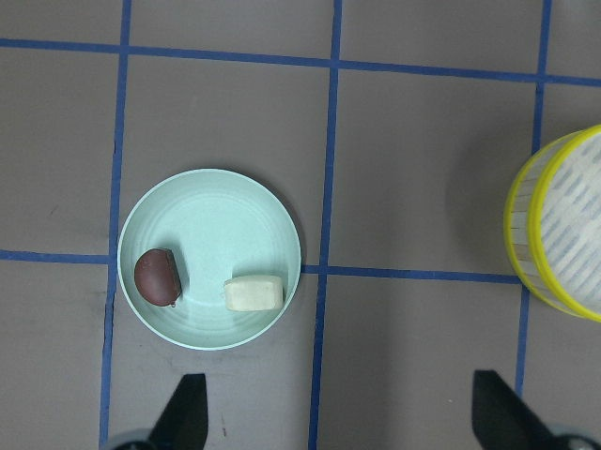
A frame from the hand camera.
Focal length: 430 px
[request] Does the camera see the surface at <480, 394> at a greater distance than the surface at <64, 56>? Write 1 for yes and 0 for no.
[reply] 0
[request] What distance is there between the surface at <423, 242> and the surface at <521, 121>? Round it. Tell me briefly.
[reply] Close to 19 cm.
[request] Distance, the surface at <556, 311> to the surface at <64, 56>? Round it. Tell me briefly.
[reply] The distance is about 65 cm.
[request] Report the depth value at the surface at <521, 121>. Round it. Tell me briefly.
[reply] Depth: 51 cm.
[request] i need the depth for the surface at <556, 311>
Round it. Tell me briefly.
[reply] Roughly 52 cm.
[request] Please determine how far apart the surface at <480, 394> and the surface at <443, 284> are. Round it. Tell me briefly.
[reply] Close to 39 cm.
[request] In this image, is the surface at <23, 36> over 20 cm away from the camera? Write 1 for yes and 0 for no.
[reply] 1
